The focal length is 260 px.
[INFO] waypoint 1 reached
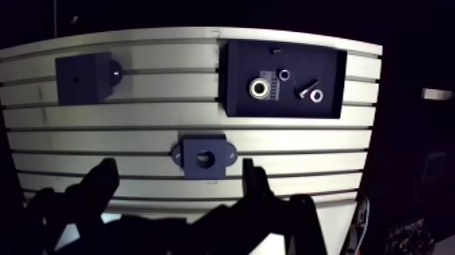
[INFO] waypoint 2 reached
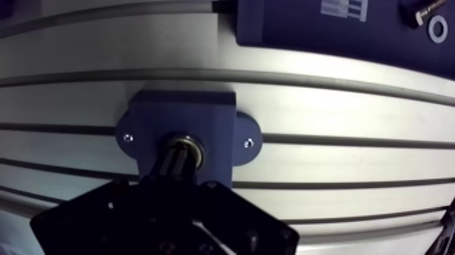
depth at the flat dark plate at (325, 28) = 158 mm
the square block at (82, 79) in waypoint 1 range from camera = 343 mm
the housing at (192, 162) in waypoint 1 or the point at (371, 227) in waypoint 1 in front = The housing at (192, 162) in waypoint 1
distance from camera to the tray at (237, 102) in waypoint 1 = 442 mm
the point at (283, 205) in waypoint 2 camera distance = 245 mm
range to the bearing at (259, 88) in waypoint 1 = 435 mm
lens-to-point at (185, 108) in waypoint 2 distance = 172 mm
